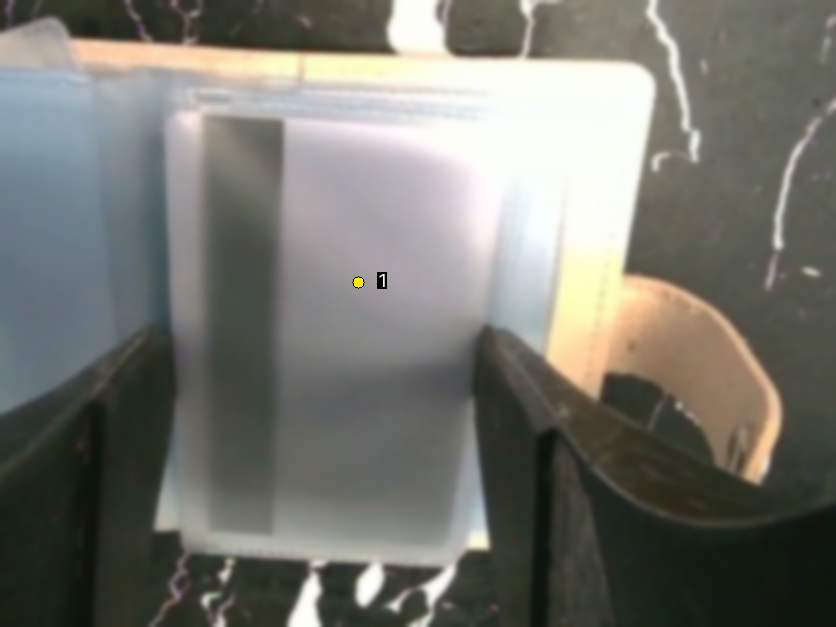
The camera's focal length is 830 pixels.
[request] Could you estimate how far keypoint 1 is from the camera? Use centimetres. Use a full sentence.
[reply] The distance between the lens and keypoint 1 is 14.6cm.
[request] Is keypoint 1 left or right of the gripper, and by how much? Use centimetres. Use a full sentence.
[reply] With respect to the gripper tips, the lateral displacement of keypoint 1 is 0.6cm right.
